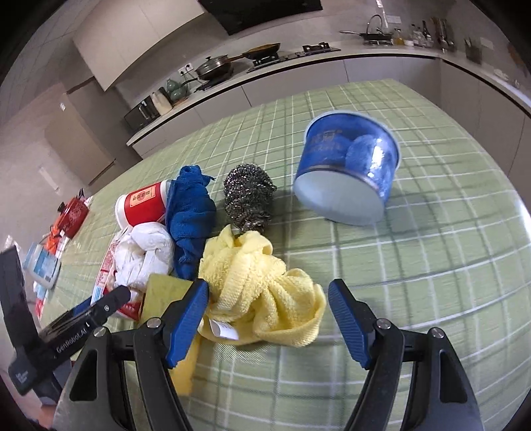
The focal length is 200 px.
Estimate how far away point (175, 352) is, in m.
0.06
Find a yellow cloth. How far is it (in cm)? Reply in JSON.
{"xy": [259, 291], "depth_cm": 11.7}
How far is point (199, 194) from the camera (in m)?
0.20
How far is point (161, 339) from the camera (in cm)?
6.6
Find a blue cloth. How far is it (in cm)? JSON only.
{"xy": [190, 212], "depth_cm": 18.9}
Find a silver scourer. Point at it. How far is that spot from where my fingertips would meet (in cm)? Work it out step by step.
Where the fingertips would meet: at (268, 284), depth ≈ 12.9 cm
Silver scourer: at (247, 198), depth ≈ 16.7 cm
Forward = object depth - fingertip depth = 16.7 - 12.9 = 3.8 cm
Right of the fingertips ≈ -1.7 cm
Down from the fingertips ≈ -6.1 cm
Straight-line distance = √(forward² + right² + down²) = √(3.8² + (-1.7)² + (-6.1)²) = 7.4 cm
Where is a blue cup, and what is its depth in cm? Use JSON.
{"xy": [348, 172], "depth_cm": 10.6}
